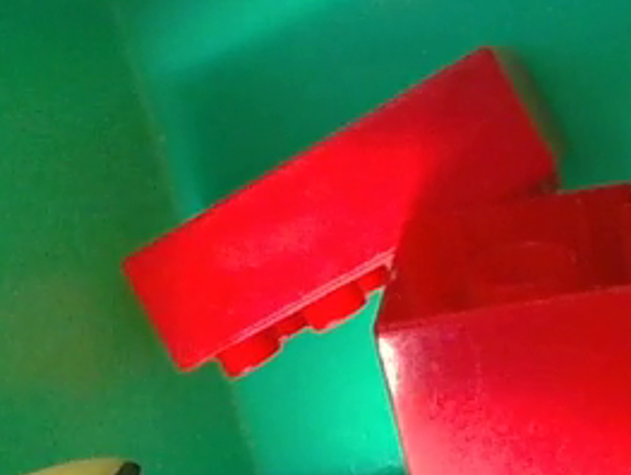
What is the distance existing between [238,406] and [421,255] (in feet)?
0.242

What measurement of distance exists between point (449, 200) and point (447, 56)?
0.036 metres

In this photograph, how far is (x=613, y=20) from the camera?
0.145 m

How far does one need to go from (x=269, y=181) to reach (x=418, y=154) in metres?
0.022

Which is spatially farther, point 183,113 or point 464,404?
point 183,113

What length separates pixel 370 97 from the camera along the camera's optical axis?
161mm

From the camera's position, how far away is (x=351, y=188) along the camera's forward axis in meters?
0.133

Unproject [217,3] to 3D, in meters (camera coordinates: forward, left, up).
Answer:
(0.167, 0.018, 0.042)

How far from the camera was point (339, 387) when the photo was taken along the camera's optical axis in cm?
17.3

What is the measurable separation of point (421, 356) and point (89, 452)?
6.2cm

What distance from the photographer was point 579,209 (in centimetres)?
12.1

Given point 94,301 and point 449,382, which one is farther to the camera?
point 94,301

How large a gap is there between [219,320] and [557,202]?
53 mm

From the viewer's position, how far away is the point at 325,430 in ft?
0.575

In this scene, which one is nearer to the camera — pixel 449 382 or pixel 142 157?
pixel 449 382

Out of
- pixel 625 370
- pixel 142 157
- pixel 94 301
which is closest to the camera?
pixel 625 370

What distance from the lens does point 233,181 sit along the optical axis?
0.173 meters

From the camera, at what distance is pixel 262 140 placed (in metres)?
0.169

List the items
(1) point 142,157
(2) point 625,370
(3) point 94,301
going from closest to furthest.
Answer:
(2) point 625,370 → (3) point 94,301 → (1) point 142,157

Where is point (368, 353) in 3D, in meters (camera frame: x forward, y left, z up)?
(0.169, -0.010, -0.020)

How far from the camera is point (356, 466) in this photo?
0.573 ft

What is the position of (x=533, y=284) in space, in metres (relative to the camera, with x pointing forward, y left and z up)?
(0.103, -0.024, -0.005)
